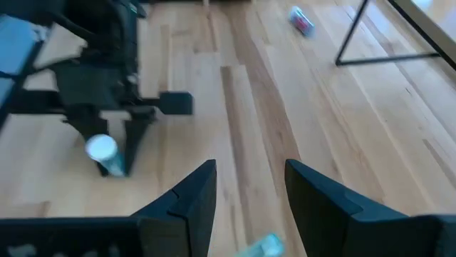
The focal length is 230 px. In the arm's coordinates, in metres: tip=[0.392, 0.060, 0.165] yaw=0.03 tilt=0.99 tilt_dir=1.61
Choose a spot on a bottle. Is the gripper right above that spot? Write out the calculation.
Bottle: pixel (300, 21)
Going straight down, the gripper lands at: (243, 239)
Offset right in the image ≈ 0.120 m
Offset up in the image ≈ 0.388 m
Image right, in the arm's axes = (cos(yaw), sin(yaw)) = (cos(0.03), sin(0.03)) = (1.000, 0.030)
Image up, in the arm's axes = (-sin(yaw), cos(yaw)) = (-0.030, 1.000)
Move = offset right * image right + offset up * image up = 0.120 * (1.000, 0.030) + 0.388 * (-0.030, 1.000) = (0.108, 0.392) m
Goal = tip + move = (0.392, 0.060) + (0.108, 0.392) = (0.500, 0.452) m
Distance to move = sqrt(0.108^2 + 0.392^2) = 0.407 m
Lined up (within 0.02 m)? 0.407 >= 0.02, so no
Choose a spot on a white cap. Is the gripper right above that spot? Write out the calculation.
White cap: pixel (100, 145)
Going straight down, the gripper lands at: (243, 239)
Offset right in the image ≈ -0.144 m
Offset up in the image ≈ 0.071 m
Image right, in the arm's axes = (cos(yaw), sin(yaw)) = (cos(0.03), sin(0.03)) = (1.000, 0.030)
Image up, in the arm's axes = (-sin(yaw), cos(yaw)) = (-0.030, 1.000)
Move = offset right * image right + offset up * image up = -0.144 * (1.000, 0.030) + 0.071 * (-0.030, 1.000) = (-0.146, 0.067) m
Goal = tip + move = (0.392, 0.060) + (-0.146, 0.067) = (0.246, 0.127) m
Distance to move = sqrt((-0.146)^2 + 0.067^2) = 0.161 m
Lined up (within 0.02 m)? 0.161 >= 0.02, so no
